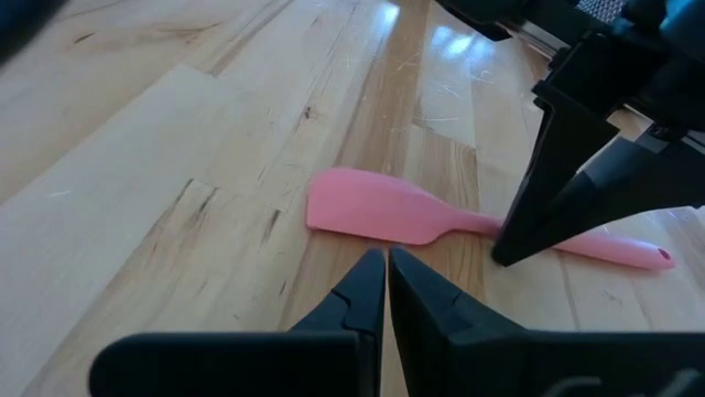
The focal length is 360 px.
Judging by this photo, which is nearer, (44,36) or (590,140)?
(590,140)

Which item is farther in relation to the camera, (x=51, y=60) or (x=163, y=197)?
(x=51, y=60)

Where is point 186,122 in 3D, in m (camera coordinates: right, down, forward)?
(-0.077, -0.036, 0.162)

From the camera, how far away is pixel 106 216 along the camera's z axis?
4.80 inches

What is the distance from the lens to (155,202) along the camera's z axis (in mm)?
131

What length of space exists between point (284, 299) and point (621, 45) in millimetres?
136

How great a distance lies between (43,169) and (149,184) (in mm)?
34

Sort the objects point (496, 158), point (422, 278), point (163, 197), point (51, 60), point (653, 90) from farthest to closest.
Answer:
point (496, 158) → point (51, 60) → point (163, 197) → point (653, 90) → point (422, 278)

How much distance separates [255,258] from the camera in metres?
0.129

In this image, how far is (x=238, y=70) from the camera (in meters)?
0.200

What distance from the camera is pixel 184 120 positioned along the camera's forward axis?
16.2cm

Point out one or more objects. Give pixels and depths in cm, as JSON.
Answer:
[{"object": "pink spatula", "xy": [380, 210], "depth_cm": 15.7}, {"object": "blade", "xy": [476, 225], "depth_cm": 17.4}]

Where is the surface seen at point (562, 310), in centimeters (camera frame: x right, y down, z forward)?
(9.2, 4.8, 15.8)

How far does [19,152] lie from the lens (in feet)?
0.419

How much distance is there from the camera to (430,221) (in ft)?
0.537

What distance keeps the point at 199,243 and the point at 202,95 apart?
0.287 feet

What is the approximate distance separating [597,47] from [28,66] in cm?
22.5

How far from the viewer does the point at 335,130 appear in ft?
0.627
